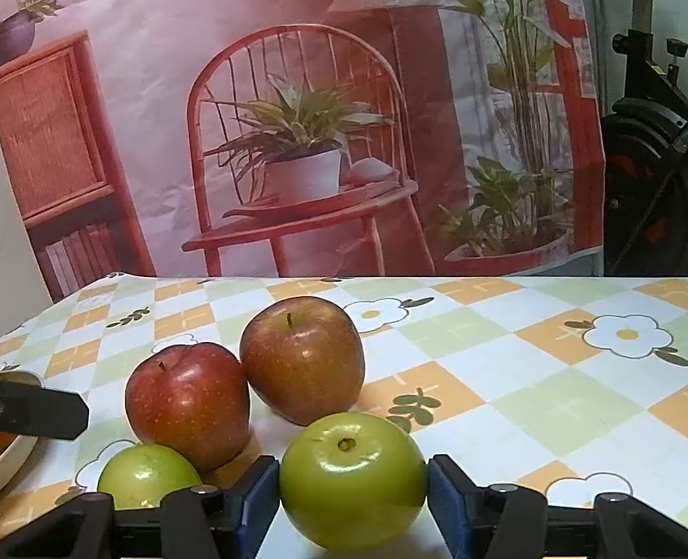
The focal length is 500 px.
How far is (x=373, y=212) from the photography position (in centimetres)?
96.5

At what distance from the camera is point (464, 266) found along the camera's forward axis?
106.1 cm

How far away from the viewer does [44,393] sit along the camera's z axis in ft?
0.51

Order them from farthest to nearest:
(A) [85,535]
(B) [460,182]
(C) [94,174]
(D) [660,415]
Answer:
(B) [460,182]
(C) [94,174]
(D) [660,415]
(A) [85,535]

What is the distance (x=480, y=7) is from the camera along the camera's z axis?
0.90 metres

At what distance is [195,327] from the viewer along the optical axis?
40.7 cm

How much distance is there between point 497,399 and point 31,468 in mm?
277

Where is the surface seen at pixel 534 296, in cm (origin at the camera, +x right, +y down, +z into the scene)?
(13.4, 1.0, 34.0)

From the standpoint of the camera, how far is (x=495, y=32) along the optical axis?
929mm

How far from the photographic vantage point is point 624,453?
0.586 feet

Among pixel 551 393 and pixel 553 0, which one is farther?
pixel 553 0

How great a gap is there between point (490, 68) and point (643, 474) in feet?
3.13

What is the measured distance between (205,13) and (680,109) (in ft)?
3.28

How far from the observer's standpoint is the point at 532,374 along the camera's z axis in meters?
0.25

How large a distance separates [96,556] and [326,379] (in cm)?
16.5

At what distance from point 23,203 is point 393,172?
27.11 inches

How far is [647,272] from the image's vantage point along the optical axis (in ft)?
3.70

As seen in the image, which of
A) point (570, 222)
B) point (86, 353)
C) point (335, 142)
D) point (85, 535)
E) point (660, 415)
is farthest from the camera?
point (570, 222)

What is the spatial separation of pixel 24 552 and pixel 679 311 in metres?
0.35

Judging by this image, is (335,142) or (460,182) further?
(460,182)

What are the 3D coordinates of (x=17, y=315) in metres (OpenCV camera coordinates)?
(-0.819, 0.065, 1.072)

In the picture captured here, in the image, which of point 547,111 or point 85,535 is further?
point 547,111

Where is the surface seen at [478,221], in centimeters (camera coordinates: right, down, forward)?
(28.1, -12.7, 103.8)
